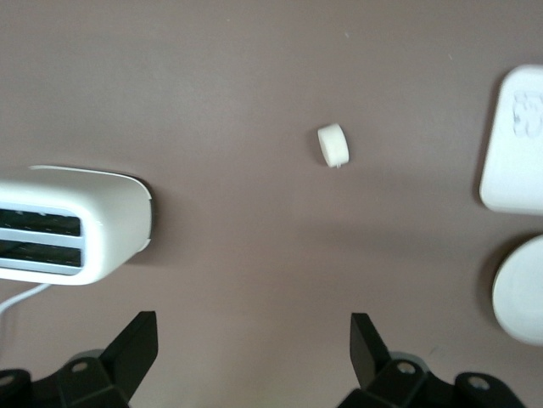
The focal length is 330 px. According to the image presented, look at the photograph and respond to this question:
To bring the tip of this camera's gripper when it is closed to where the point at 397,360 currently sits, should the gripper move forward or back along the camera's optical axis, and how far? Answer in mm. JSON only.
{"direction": "back", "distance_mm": 55}

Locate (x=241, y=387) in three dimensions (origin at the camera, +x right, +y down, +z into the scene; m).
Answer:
(-0.064, 0.351, 0.639)

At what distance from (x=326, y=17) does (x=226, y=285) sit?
469 millimetres

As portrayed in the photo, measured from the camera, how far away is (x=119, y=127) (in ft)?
1.765

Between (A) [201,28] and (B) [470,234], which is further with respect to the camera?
(B) [470,234]

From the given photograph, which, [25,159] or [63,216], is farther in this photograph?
[25,159]

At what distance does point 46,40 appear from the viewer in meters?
0.512

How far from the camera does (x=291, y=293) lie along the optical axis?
595 millimetres

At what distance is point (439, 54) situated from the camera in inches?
19.84

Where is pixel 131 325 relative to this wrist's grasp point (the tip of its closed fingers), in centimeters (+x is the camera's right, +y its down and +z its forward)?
(-4.9, -1.3, -2.8)

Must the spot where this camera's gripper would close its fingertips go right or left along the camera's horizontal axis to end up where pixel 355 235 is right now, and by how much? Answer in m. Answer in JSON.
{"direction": "right", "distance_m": 0.150}

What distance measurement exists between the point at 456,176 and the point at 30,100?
0.712 meters

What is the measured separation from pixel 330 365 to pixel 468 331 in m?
0.264

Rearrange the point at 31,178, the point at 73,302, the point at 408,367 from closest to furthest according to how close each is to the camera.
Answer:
1. the point at 408,367
2. the point at 31,178
3. the point at 73,302

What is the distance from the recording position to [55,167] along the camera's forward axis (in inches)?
21.75

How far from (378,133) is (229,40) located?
277 mm

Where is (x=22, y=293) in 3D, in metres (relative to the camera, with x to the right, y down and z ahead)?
(-0.469, 0.160, 0.607)

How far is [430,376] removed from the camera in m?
0.108

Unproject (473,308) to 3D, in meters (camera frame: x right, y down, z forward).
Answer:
(0.363, 0.185, 0.595)

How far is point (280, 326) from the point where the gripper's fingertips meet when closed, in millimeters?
473

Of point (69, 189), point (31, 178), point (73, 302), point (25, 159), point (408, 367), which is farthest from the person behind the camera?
point (73, 302)

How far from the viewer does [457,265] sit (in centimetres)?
57.7

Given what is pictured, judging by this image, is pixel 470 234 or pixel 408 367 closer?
pixel 408 367

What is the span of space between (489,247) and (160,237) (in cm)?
57.5

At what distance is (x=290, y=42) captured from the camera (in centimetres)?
50.5

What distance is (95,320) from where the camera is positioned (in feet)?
2.020

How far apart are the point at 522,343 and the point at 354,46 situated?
2.017 ft
